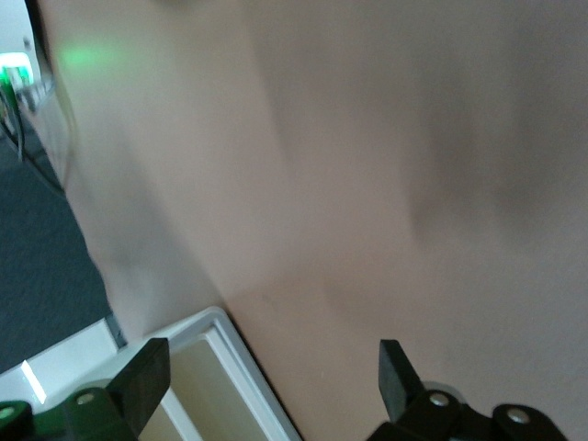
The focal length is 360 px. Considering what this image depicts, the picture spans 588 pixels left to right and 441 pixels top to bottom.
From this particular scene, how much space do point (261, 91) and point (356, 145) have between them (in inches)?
2.97

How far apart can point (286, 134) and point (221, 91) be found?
64 mm

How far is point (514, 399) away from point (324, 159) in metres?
0.17

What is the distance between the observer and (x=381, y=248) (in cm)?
20.9

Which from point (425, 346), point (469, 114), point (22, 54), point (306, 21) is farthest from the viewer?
point (22, 54)

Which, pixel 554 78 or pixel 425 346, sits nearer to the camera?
pixel 554 78

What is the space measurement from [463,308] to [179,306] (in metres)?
0.37

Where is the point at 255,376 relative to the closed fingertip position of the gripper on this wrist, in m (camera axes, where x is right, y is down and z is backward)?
(-0.032, 0.094, -0.201)

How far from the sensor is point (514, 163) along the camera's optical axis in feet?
0.48

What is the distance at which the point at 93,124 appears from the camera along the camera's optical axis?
0.43 metres

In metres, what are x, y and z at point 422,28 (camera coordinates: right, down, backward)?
(0.054, -0.084, -0.151)

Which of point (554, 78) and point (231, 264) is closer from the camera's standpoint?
point (554, 78)

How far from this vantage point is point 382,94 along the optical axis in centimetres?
17.4

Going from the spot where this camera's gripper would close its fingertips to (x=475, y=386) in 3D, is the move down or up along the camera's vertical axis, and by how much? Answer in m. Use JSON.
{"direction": "down", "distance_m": 0.031}

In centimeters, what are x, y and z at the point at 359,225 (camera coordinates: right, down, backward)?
(3.8, 0.1, -21.4)

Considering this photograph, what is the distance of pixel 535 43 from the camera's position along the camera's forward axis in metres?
0.13

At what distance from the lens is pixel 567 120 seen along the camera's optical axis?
131mm

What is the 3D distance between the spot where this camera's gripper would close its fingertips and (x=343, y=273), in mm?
90

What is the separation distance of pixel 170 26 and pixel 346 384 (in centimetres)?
30.6

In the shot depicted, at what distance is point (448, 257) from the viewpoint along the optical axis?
18.3cm

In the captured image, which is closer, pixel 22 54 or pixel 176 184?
pixel 176 184

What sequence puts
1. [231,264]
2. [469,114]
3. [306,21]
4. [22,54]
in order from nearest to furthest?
1. [469,114]
2. [306,21]
3. [231,264]
4. [22,54]

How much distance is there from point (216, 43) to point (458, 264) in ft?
0.67

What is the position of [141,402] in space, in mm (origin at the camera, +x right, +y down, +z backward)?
(-54, 62, -124)

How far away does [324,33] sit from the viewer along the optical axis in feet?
0.60

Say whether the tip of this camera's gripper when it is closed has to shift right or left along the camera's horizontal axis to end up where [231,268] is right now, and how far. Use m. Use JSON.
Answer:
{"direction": "left", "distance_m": 0.050}

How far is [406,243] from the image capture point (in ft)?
0.65
